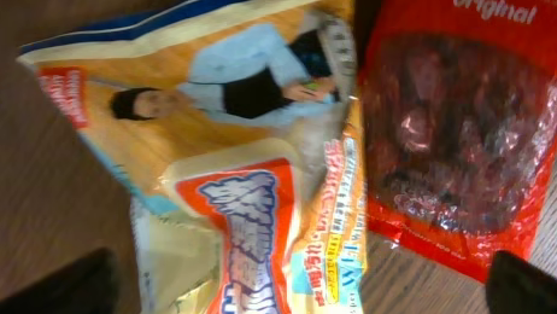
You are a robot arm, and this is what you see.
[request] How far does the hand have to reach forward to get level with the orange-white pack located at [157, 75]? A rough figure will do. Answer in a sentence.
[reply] Depth-wise, along the approach, the orange-white pack located at [157, 75] lies in front of the fingers by 8 cm.
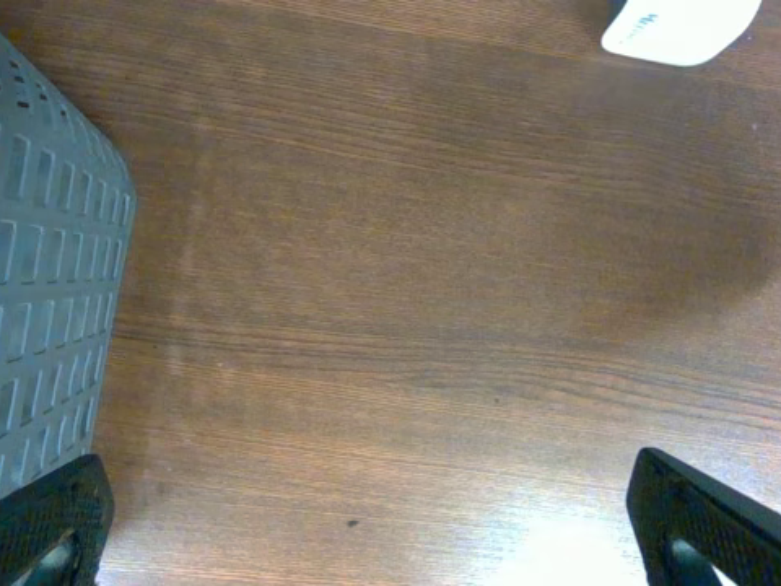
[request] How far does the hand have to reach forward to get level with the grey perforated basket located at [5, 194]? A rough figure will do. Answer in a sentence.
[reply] Depth-wise, along the approach, the grey perforated basket located at [5, 194] lies in front of the fingers by 14 cm.
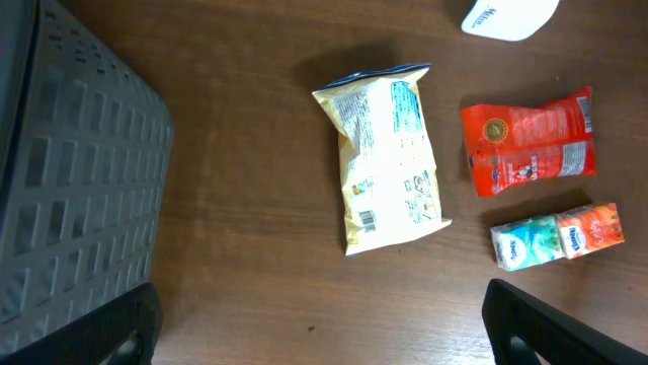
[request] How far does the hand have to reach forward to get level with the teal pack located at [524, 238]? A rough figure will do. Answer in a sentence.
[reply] Depth-wise, along the approach, the teal pack located at [524, 238] lies in front of the fingers by 26 cm.
